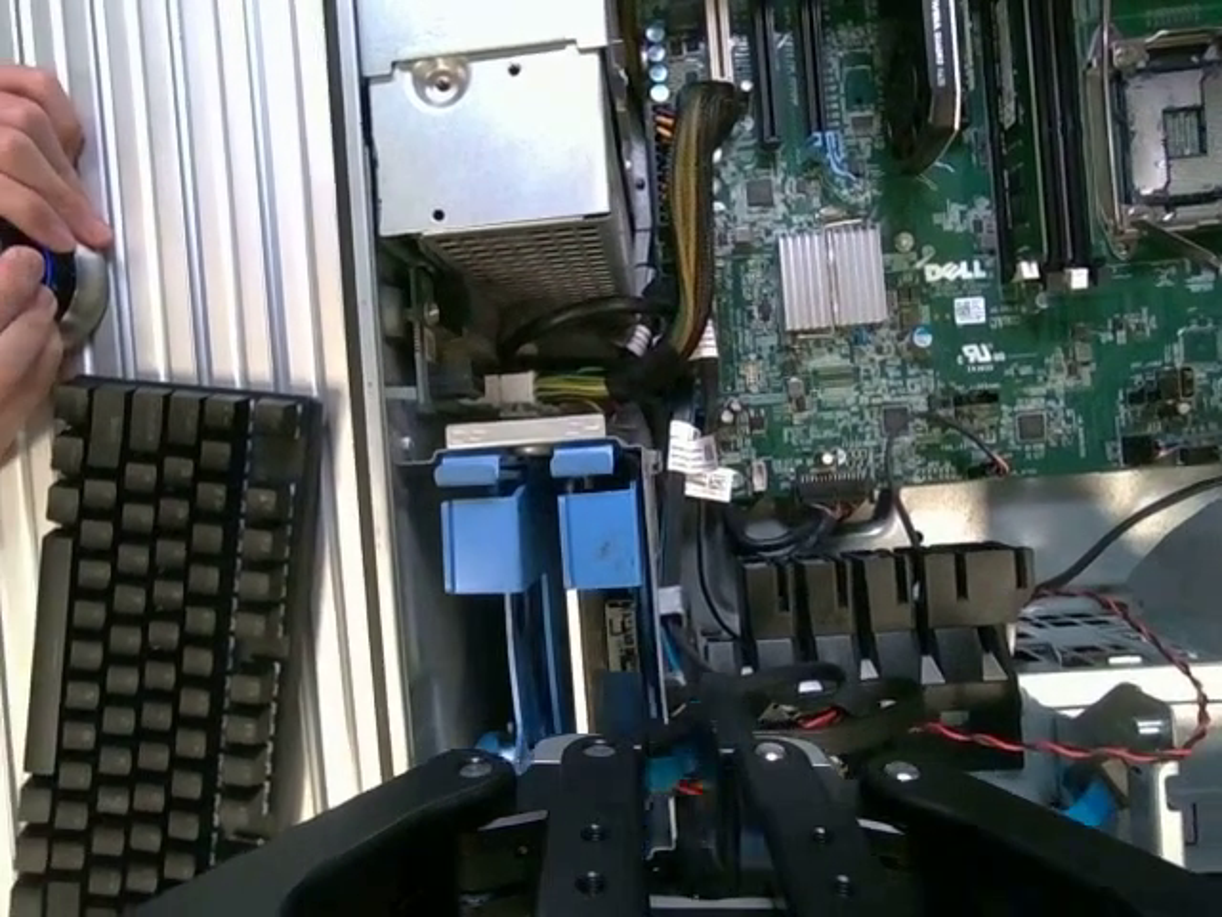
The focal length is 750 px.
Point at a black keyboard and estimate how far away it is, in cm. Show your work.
Position in the image: (176, 583)
Endpoints: (36, 646), (285, 667)
Apparent span = √((285 − 36)² + (667 − 646)²) = 250 px
Actual span ≈ 12.0 cm
Depth = focal length × actual span ÷ apparent span = 750 × 12.0 ÷ 250 = 36.0 cm
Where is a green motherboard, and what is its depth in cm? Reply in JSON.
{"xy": [1096, 377], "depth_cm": 32.8}
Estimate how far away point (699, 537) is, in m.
0.311
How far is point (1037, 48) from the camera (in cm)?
32.0
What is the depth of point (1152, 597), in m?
0.289
